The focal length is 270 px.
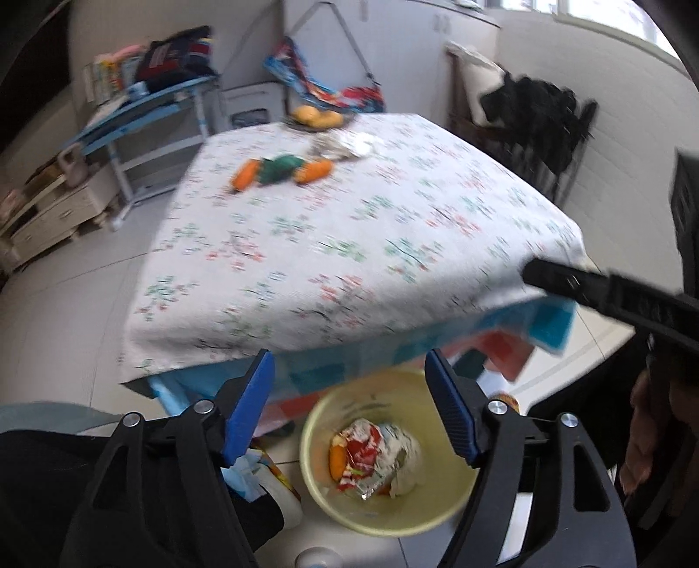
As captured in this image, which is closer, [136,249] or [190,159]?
[136,249]

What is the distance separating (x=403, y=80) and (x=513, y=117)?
59.4 cm

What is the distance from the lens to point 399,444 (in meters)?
0.403

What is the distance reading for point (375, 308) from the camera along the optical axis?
19.3 cm

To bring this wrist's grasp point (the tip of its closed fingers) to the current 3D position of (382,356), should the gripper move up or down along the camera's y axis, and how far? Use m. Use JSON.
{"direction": "down", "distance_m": 0.041}

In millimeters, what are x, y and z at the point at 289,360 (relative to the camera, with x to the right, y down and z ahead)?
(-51, 67, 224)

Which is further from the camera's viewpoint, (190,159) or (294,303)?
(190,159)

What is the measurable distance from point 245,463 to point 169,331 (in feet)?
0.795

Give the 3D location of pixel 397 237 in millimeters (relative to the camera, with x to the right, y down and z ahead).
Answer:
(41, -39, 223)

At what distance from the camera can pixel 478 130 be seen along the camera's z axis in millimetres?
1059

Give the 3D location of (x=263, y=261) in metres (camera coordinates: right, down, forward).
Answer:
(-0.066, -0.017, 0.203)

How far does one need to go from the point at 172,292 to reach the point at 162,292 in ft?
0.034

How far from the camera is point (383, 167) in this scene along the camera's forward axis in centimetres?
33.1

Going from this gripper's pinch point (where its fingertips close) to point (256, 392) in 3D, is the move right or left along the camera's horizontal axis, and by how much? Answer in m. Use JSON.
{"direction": "left", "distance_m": 0.034}

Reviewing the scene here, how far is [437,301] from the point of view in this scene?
0.677 ft

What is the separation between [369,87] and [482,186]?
1142 mm

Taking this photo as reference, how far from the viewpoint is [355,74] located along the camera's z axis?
39.90 inches

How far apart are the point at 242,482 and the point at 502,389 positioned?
575mm

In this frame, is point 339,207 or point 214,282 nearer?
point 214,282

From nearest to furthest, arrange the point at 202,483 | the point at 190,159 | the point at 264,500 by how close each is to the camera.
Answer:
the point at 202,483 → the point at 264,500 → the point at 190,159

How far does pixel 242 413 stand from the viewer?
76 mm

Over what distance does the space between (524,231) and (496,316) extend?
5.27 inches

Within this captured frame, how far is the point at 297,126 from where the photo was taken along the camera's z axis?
17.40 inches

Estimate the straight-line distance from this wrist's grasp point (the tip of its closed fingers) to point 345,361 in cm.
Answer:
13.0

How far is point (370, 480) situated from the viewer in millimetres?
361

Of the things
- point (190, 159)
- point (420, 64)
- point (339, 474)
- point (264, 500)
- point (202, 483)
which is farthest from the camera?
point (190, 159)

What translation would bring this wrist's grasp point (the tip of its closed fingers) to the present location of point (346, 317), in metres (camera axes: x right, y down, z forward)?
(-0.001, -0.011, 0.061)
